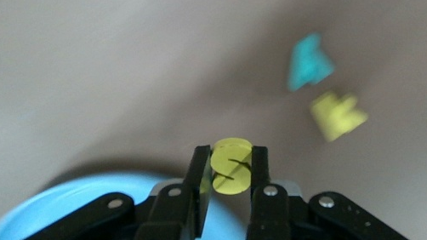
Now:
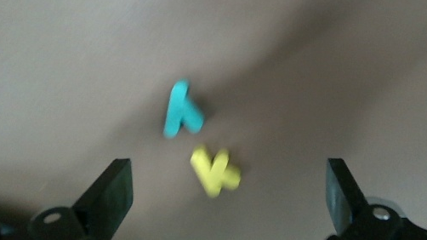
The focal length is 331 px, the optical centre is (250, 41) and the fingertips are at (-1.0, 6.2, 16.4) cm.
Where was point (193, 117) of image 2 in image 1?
[320, 68]
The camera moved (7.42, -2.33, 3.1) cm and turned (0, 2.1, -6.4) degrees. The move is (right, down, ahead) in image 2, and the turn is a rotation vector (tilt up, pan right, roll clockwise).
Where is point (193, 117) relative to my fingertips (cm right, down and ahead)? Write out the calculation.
In image 1: (320, 68)
Lens distortion: small
Without the rotation = (320, 68) rotated by (0, -2.1, 6.4) degrees = (304, 75)
Shift in x = 304 − 193 = 111 px
Pixels from centre = 304 − 250 = 54 px
Depth = (focal length × move right − pixels from centre × move ahead) ÷ shift = (331 × 7.42 − 54 × 3.1) ÷ 111 = (2456.02 − 167.4) ÷ 111 = 2288.62 ÷ 111 = 20.6 cm
Right of the camera = (x − centre x) × depth ÷ focal length = (193 − 250) × 20.6 ÷ 331 = -3.5 cm
Down from the camera = (y − centre y) × depth ÷ focal length = (117 − 41) × 20.6 ÷ 331 = 4.7 cm
From the fingertips = (right, down, depth) − fingertips = (-3.5, 4.7, 20.6) − (-1.0, 6.2, 16.4) = (-2.5, -1.5, 4.2) cm
Between the fingers? no
